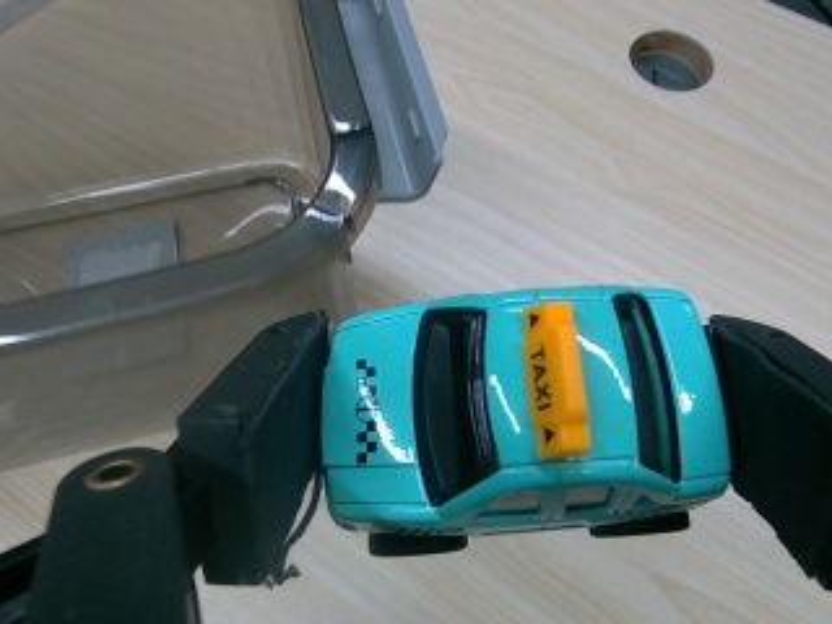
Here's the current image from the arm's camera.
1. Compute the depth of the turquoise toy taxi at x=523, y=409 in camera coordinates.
~7 cm
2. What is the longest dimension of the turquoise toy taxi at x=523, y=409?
~5 cm
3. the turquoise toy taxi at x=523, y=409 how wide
~3 cm
